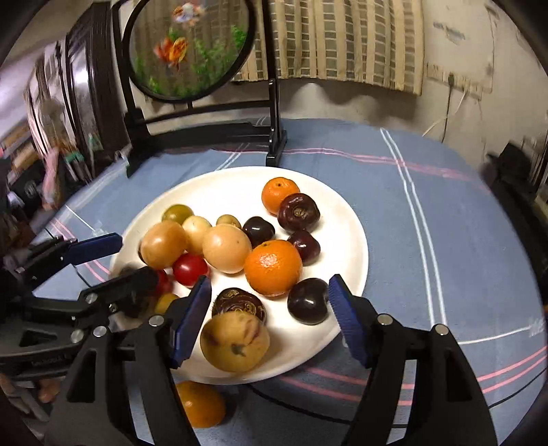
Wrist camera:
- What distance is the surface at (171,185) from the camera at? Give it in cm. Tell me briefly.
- The surface at (171,185) appears at a camera distance of 32.0 cm.
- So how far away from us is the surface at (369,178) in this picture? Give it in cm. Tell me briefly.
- In camera coordinates, the surface at (369,178) has a depth of 27.7 cm.
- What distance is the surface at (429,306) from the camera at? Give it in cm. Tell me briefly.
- From where the picture was taken, the surface at (429,306) is about 13.7 cm away.
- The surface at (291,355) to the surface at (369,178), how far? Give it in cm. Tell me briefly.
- distance from the surface at (291,355) to the surface at (369,178) is roughly 25.5 cm
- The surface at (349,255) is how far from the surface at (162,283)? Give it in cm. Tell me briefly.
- Measured in 3D, the distance from the surface at (162,283) to the surface at (349,255) is 16.7 cm.
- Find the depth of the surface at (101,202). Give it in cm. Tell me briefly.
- From where the picture was taken, the surface at (101,202) is about 32.1 cm away.
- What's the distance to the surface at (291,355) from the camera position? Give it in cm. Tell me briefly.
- The surface at (291,355) sits 11.6 cm from the camera.
